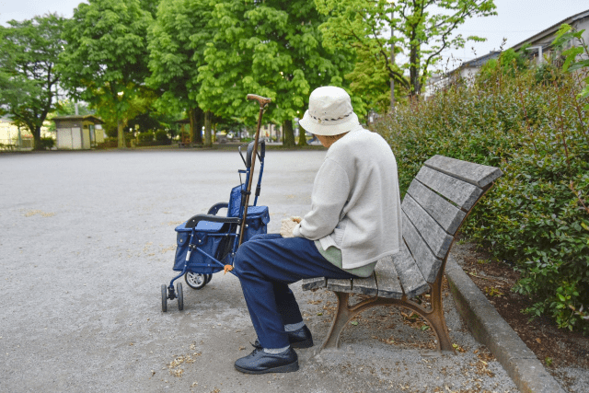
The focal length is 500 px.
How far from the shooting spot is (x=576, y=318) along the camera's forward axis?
2799 millimetres

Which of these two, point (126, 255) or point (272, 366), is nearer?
point (272, 366)

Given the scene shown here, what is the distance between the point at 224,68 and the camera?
33.8 meters

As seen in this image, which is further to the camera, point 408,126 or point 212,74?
point 212,74

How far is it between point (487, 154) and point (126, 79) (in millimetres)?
42647

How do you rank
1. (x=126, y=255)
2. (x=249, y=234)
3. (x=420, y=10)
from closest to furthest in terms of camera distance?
(x=249, y=234) → (x=126, y=255) → (x=420, y=10)

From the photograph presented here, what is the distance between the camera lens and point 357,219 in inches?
110

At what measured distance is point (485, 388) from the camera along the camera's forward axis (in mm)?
2693

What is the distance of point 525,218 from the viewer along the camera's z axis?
9.55 ft

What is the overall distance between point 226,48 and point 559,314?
112 ft

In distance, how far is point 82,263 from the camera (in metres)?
5.52

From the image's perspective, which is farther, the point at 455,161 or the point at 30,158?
the point at 30,158

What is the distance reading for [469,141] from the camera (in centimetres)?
466

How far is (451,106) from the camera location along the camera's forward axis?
6.39 metres

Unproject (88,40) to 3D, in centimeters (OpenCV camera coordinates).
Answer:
(-1646, -1244, 3994)

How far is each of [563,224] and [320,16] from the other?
107 feet

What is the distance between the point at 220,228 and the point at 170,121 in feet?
219

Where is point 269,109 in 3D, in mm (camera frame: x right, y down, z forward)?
(-1721, -5944, 33938)

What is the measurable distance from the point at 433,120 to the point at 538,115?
78.3 inches

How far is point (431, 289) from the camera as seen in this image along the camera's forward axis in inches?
117

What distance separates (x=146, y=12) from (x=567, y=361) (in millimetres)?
47013

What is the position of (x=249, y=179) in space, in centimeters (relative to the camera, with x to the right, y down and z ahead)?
(-34, -13, 381)

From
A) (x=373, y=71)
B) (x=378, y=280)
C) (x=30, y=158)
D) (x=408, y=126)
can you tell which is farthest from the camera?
(x=30, y=158)
